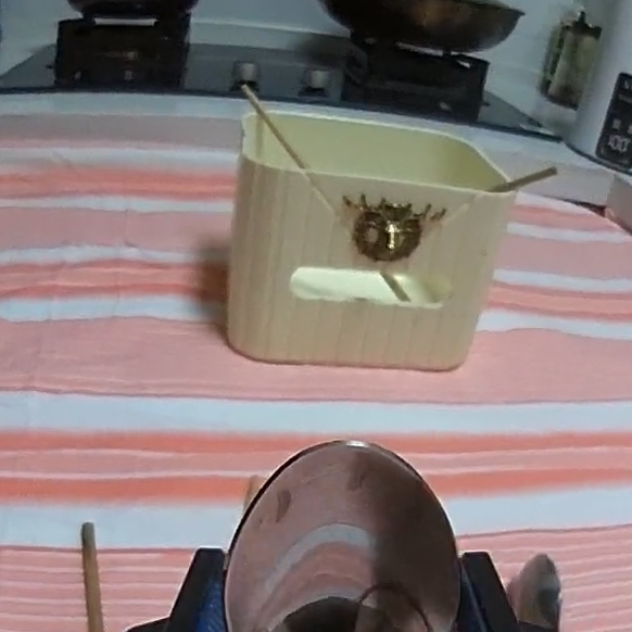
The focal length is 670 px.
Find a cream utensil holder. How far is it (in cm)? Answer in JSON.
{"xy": [390, 202], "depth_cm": 35.5}
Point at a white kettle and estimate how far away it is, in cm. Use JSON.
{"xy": [631, 114], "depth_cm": 72.1}
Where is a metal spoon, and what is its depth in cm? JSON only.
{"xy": [354, 590], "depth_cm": 11.4}
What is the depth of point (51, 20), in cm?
101.5
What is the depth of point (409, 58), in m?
0.884
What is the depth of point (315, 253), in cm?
37.0
